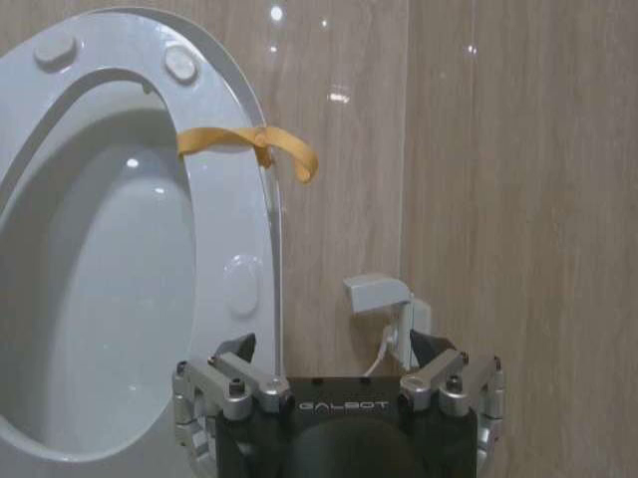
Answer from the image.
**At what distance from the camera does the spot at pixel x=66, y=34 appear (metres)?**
0.350m or so.

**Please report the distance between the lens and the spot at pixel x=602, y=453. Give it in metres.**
It's 0.336m away.

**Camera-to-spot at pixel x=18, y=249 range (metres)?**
It's roughly 0.330m from the lens.

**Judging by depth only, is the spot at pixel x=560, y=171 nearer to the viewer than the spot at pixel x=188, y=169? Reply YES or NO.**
NO

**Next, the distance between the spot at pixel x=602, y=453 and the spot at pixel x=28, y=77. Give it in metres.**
Estimated: 0.669m.

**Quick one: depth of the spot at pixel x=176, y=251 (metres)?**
Maybe 0.398m.

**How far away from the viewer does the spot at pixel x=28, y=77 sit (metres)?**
0.338m.

